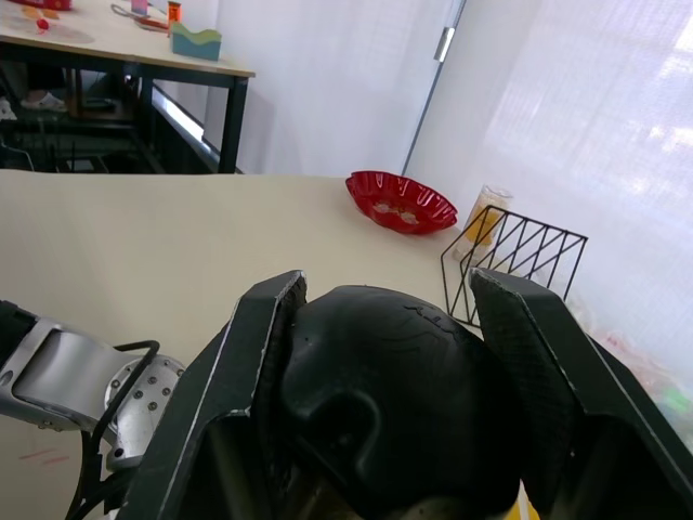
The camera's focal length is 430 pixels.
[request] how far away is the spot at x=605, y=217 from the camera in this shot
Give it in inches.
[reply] 33.0 in
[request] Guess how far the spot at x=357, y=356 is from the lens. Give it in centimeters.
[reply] 6.8 cm
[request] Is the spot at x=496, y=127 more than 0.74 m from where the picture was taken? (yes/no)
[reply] yes
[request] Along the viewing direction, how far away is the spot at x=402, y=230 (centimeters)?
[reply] 86.3 cm
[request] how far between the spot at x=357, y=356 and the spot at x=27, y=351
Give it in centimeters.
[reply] 29.1 cm
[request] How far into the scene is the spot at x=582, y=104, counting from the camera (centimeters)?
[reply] 86.0 cm
